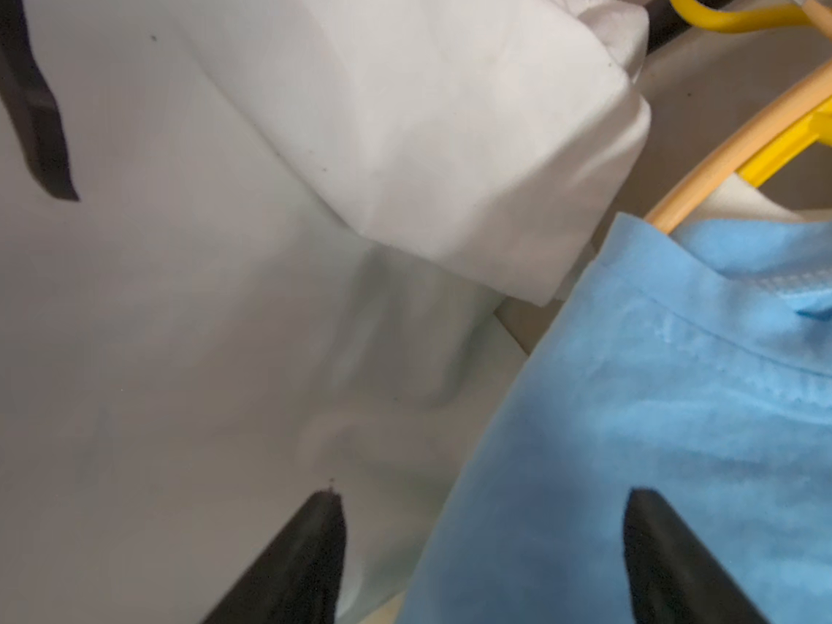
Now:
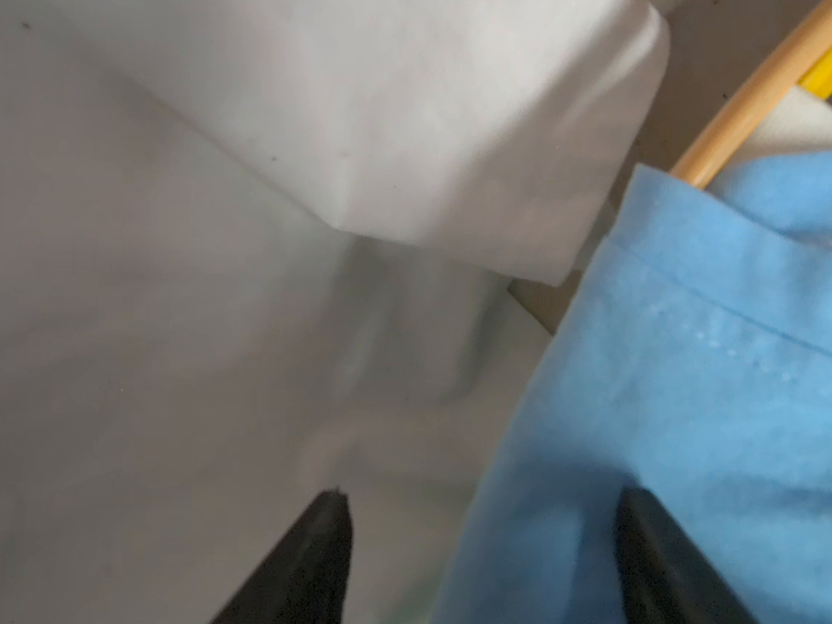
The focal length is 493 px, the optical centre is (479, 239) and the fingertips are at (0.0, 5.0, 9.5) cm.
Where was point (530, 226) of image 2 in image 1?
[526, 254]
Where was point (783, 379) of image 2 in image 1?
[716, 369]
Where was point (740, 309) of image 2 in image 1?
[685, 316]
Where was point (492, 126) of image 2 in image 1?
[509, 171]
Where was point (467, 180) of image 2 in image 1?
[484, 213]
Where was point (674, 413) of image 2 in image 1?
[635, 390]
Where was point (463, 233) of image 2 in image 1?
[474, 253]
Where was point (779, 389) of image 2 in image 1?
[713, 376]
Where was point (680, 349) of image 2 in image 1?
[641, 341]
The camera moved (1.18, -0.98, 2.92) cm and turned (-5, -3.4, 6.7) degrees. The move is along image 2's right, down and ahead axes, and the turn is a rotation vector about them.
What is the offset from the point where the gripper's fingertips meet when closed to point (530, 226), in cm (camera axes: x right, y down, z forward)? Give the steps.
Match in image 1: (526, 254)
Lens distortion: small
Corrected for the turn = (526, 254) rotated by (5, 3.4, -6.7) degrees = (555, 204)
Shift in x = 555 - 530 = 25 px
Pixels from centre = 555 - 479 = 76 px
Depth = (focal length × move right - pixels from centre × move ahead) / shift = (493 × 1.18 - 76 × 2.92) / 25 = (581.74 - 221.92) / 25 = 359.82 / 25 = 14.4 cm
Right of the camera = (x - centre x) × depth / focal length = (530 - 479) × 14.4 / 493 = 1.5 cm
Down from the camera = (y - centre y) × depth / focal length = (226 - 239) × 14.4 / 493 = -0.4 cm
From the fingertips = (right, down, depth) - fingertips = (1.5, -0.4, 14.4) - (0.0, 5.0, 9.5) = (1.5, -5.4, 4.9) cm
Between the fingers? no
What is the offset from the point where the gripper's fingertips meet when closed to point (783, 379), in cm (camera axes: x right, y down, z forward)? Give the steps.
Match in image 1: (716, 369)
Lens distortion: small
Corrected for the turn = (716, 369) rotated by (5, 3.4, -6.7) degrees = (760, 297)
Shift in y = 297 - 379 = -82 px
Pixels from centre = 297 - 239 = 58 px
Depth = (focal length × move down - pixels from centre × move ahead) / shift = (493 × (-0.98) - 58 × 2.92) / (-82) = (-483.14 - 169.36) / (-82) = -652.5 / (-82) = 8.0 cm
Right of the camera ≈ 4.9 cm
Down from the camera ≈ 2.1 cm
From the fingertips = (right, down, depth) - fingertips = (4.9, 2.1, 8.0) - (0.0, 5.0, 9.5) = (4.9, -2.9, -1.5) cm
Between the fingers? no
